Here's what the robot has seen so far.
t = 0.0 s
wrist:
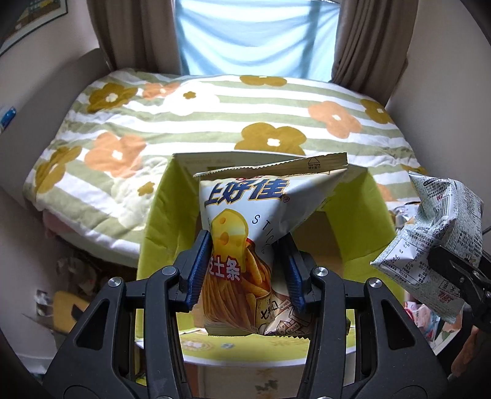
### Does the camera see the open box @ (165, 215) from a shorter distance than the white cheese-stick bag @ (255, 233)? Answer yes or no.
No

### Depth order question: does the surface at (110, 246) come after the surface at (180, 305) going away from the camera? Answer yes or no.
Yes

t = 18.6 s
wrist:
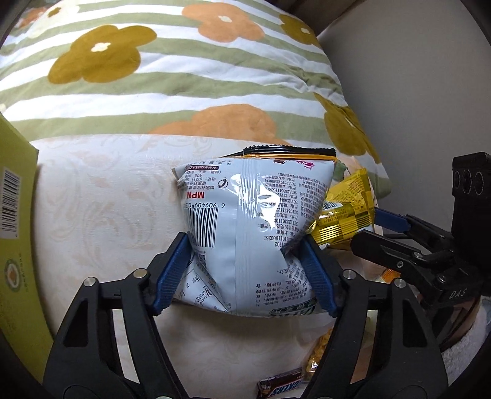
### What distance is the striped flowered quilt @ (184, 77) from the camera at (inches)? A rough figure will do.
I'd estimate 14 inches.

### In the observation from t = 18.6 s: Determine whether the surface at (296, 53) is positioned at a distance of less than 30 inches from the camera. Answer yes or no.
Yes

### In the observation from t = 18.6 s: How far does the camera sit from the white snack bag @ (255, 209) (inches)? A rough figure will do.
About 4 inches.

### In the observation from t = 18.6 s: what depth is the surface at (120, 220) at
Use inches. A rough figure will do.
Somewhere near 4 inches.

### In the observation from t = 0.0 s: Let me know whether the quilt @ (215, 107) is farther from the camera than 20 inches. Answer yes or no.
Yes

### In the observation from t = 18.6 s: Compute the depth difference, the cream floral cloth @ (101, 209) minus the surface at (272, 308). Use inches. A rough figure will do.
By about 1 inch.

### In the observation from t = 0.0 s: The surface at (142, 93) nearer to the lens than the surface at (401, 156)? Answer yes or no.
No

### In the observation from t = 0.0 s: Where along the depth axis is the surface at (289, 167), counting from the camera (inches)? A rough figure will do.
Roughly 4 inches from the viewpoint.

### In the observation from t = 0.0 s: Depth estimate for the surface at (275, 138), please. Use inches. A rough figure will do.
That's 28 inches.

